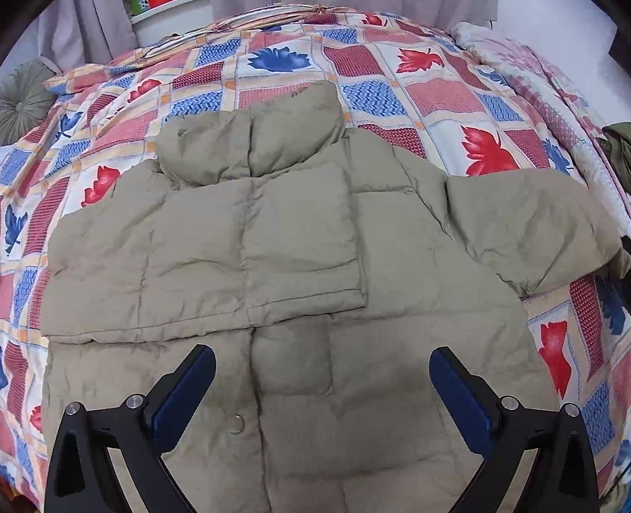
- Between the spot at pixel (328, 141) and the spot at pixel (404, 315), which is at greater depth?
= spot at pixel (328, 141)
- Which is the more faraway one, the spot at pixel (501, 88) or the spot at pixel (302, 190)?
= spot at pixel (501, 88)
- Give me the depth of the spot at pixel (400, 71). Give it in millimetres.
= 395
